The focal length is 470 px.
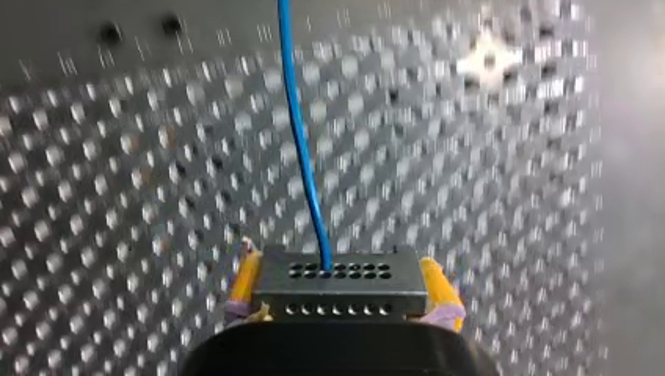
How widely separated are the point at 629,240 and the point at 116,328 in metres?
0.30

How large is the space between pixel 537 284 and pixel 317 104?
163 millimetres

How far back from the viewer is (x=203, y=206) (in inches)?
10.10

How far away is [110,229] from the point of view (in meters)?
0.26

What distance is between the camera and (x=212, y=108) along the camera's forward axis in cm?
24.4

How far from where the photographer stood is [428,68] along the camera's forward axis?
0.794ft

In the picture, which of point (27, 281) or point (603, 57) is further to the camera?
point (27, 281)

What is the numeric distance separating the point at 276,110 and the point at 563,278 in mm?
189

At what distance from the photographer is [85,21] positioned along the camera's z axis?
23.1 cm

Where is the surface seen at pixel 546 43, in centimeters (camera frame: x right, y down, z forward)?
(10.7, -8.0, 24.0)

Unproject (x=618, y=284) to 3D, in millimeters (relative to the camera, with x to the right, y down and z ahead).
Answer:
(165, 48, 276)

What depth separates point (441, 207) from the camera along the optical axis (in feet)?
0.86

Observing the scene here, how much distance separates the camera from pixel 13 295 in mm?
266

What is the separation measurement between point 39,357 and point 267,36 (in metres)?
0.23

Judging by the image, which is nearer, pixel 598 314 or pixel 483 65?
pixel 483 65

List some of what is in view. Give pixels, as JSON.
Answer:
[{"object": "black connector", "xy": [337, 301]}, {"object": "loose blue cable", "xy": [301, 141]}]

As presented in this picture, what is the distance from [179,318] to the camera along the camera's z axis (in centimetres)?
27.3
